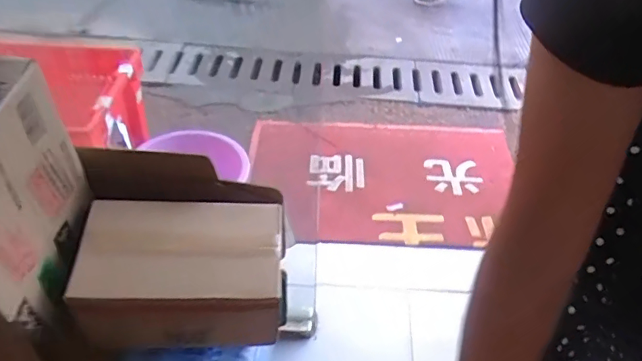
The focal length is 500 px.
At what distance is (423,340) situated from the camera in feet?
3.66

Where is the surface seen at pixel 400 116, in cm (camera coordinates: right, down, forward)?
(33.3, -26.7, 209.0)

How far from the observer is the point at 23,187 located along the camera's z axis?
2.008ft

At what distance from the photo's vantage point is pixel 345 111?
6.818 ft

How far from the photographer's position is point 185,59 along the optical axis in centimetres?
259.0

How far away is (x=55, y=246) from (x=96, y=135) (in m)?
0.75

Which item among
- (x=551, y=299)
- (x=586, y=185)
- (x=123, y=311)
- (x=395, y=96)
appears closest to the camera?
(x=586, y=185)

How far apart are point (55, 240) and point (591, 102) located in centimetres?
66.5

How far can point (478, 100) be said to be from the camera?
2189mm

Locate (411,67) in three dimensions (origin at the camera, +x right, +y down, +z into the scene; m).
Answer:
(0.430, -0.534, 2.380)

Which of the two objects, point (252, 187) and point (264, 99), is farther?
point (264, 99)

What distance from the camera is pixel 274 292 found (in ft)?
2.20

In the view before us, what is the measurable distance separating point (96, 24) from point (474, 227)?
6.413ft

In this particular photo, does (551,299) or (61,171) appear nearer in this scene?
(551,299)

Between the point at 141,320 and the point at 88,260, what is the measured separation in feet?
0.35

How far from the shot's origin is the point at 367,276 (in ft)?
3.88

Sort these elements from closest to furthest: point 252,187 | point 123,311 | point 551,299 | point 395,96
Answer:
point 551,299 → point 123,311 → point 252,187 → point 395,96

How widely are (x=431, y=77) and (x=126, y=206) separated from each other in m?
1.83

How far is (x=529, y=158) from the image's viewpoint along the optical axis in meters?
0.32

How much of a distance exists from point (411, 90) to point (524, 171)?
1966 mm

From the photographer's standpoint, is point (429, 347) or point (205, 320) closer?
point (205, 320)

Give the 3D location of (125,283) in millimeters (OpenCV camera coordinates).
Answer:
(-244, 129, 645)

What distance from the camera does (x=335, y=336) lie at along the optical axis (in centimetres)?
108.3
